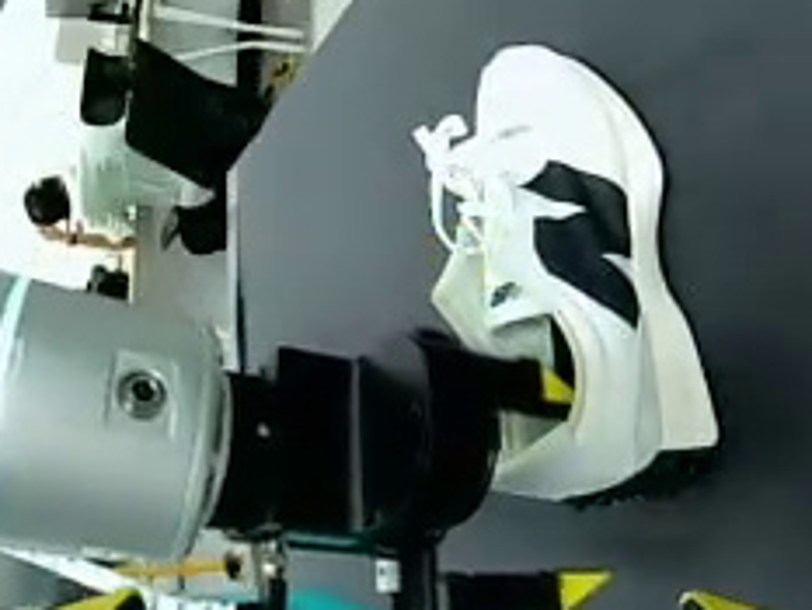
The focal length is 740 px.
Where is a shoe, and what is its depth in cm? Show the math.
Pixel: (548, 189)
Edges: (433, 301), (662, 251)
Span in pixels = √((662 - 433)² + (301 - 251)²) = 234 px
True span ≈ 13.3 cm
Depth = focal length × true span / span in pixels = 740 × 13.3 / 234 = 42.1 cm
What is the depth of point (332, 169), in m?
0.847
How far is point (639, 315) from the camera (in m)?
0.373
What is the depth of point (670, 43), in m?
0.395
